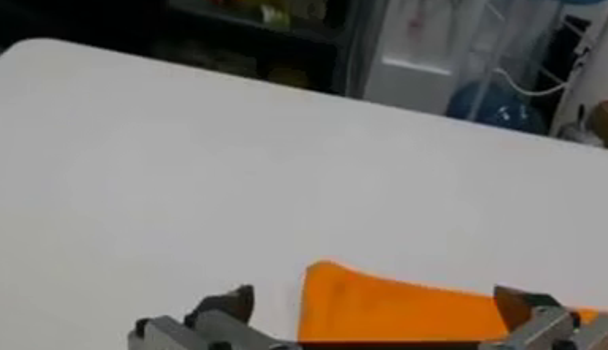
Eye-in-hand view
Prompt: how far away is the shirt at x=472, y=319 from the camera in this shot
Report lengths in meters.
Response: Around 0.329 m

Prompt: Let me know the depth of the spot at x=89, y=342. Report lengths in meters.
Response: Around 0.272 m

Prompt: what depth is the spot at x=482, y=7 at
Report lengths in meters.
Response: Around 1.539 m

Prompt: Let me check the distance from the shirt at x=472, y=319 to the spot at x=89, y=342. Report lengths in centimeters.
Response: Around 22.5 cm

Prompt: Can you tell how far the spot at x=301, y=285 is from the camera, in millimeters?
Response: Around 329 mm

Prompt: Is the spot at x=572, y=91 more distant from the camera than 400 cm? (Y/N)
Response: N

